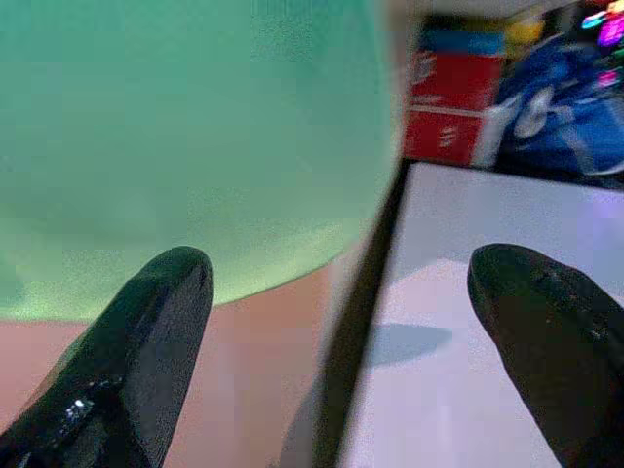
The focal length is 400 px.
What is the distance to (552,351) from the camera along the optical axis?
2.87 inches

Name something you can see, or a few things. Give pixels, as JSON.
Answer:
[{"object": "green plate", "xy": [186, 136]}]

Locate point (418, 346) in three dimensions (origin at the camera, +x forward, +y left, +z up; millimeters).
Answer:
(302, -83, -90)

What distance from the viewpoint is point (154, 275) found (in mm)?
79

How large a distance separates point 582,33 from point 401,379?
1.035 metres

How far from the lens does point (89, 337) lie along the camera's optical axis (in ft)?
0.209

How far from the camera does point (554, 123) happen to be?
75.8 cm

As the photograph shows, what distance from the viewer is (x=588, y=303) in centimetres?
6.9

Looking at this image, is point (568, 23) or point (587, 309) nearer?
point (587, 309)

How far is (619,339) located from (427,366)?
23.9 cm

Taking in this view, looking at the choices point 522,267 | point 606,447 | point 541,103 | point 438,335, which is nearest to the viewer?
point 606,447

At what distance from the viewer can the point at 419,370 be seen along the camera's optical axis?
280mm

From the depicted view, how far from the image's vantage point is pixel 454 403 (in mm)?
254

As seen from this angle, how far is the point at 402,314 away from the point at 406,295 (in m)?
0.029

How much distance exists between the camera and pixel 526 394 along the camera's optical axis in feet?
0.270

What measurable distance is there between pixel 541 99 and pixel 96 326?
2.948ft

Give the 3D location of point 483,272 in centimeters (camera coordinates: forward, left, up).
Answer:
(9.5, -4.2, -1.0)

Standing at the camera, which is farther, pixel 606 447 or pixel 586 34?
pixel 586 34
